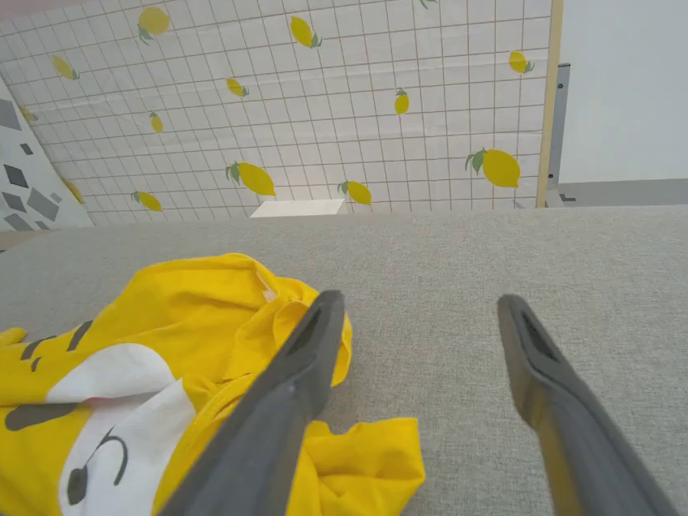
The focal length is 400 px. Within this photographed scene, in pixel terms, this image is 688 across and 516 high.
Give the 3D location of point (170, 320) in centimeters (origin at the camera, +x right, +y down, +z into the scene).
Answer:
(-9.8, 3.6, 24.5)

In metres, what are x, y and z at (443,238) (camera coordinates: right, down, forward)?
(0.092, -0.018, 0.361)

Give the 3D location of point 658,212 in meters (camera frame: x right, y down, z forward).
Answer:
(0.303, -0.045, 0.344)

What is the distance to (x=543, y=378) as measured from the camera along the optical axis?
0.243ft

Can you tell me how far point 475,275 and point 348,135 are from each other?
0.684 meters

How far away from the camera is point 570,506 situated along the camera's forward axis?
0.187 ft

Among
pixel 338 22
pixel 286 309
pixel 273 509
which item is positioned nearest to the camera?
pixel 273 509

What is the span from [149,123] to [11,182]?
0.558 meters

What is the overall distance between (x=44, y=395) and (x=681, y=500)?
1.053 feet

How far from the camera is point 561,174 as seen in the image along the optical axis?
98.7 centimetres

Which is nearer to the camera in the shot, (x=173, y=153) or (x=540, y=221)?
(x=540, y=221)

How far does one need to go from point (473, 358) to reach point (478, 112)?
70.2cm

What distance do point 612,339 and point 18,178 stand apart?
1538 millimetres

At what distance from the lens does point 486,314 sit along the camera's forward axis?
0.855 ft

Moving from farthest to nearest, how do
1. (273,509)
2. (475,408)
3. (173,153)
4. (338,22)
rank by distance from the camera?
1. (173,153)
2. (338,22)
3. (475,408)
4. (273,509)

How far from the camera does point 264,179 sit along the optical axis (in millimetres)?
1046

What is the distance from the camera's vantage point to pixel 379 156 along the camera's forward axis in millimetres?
922

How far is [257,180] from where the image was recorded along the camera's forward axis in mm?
1055

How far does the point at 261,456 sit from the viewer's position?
6.6 centimetres

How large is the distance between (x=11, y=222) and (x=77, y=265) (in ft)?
4.004

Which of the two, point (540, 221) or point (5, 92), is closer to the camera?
point (540, 221)

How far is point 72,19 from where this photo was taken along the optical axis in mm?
939

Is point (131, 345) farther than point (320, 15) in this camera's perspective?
No
